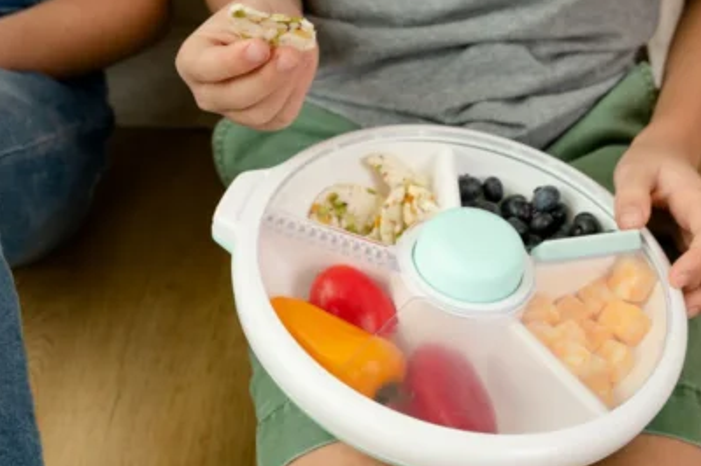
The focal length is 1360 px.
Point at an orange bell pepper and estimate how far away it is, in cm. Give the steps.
Location: (342, 347)
Edge pixels: (272, 302), (400, 382)
Apparent span = √((400 − 272)² + (382 − 302)²) = 151 px
True span ≈ 7.0 cm
Distance = focal length × true span / apparent span = 1360 × 7.0 / 151 = 63.0 cm
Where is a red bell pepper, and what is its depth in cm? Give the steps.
Location: (447, 391)
Edge pixels: (409, 358), (495, 433)
Apparent span = √((495 − 409)² + (433 − 358)²) = 114 px
True span ≈ 5.3 cm
Distance = focal length × true span / apparent span = 1360 × 5.3 / 114 = 63.2 cm
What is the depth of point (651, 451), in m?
0.68
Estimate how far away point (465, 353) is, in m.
0.65
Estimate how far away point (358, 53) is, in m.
0.81
